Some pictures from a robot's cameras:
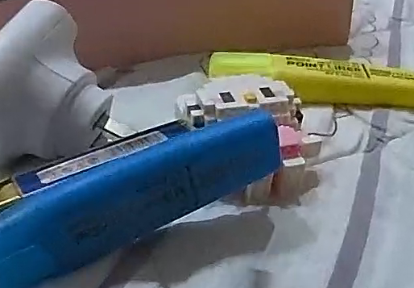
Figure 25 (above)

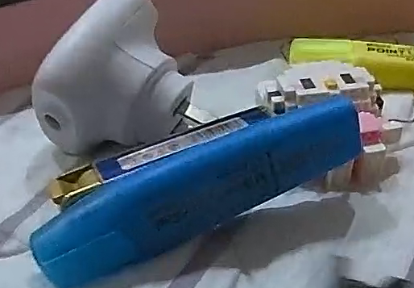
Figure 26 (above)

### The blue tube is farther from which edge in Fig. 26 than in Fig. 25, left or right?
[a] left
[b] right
[a] left

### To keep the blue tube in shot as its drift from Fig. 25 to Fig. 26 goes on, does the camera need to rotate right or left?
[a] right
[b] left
[a] right

